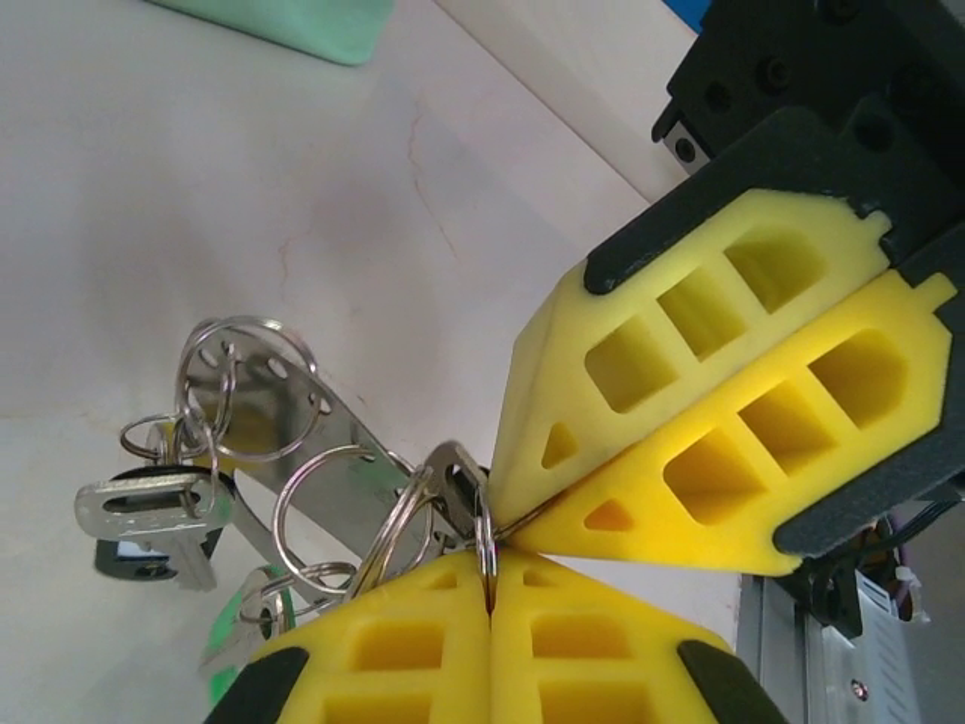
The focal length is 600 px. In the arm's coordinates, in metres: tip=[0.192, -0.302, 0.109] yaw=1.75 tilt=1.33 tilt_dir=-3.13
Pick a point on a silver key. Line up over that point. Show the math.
Silver key: pixel (166, 513)
Spot straight below the gripper: (493, 582)
Offset right in the image ≈ -0.048 m
Offset up in the image ≈ 0.012 m
Image right, in the arm's axes = (cos(yaw), sin(yaw)) = (cos(1.75), sin(1.75)) = (-0.178, 0.984)
Image up, in the arm's axes = (-sin(yaw), cos(yaw)) = (-0.984, -0.178)
Move = offset right · image right + offset up · image up = -0.048 · (-0.178, 0.984) + 0.012 · (-0.984, -0.178) = (-0.003, -0.049) m
New position = tip + move = (0.192, -0.302) + (-0.003, -0.049) = (0.189, -0.351) m
Distance to move = √((-0.003)² + (-0.049)²) = 0.049 m
Lined up already (within 0.02 m)? 0.049 ≥ 0.02, so no
